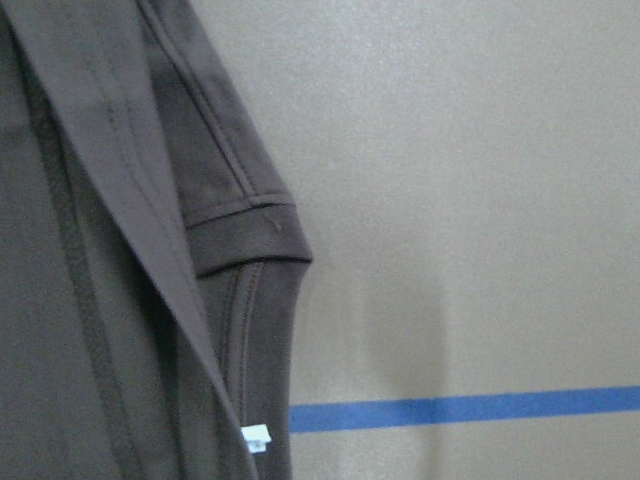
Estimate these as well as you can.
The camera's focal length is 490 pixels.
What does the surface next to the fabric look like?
It is a plain, pale greyish-beige surface with a stripe across it.
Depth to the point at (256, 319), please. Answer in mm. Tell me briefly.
Around 164 millimeters.
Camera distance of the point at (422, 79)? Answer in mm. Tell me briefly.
181 millimeters or so.
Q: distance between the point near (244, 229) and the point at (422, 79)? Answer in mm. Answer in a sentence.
It's about 86 millimeters.
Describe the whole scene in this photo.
Dark grey fabric with stitched seams and folded edges fills the left side of the view. A plain pale surface takes up the right side, crossed near the bottom by a blue stripe. A small white patch shows near the lower edge of the fabric.
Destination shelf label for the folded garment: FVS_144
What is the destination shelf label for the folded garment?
FVS_144
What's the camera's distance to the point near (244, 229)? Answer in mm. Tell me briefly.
Depth: 162 millimeters.
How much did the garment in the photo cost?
The photo doesn't show a price, so I can't tell what it cost.
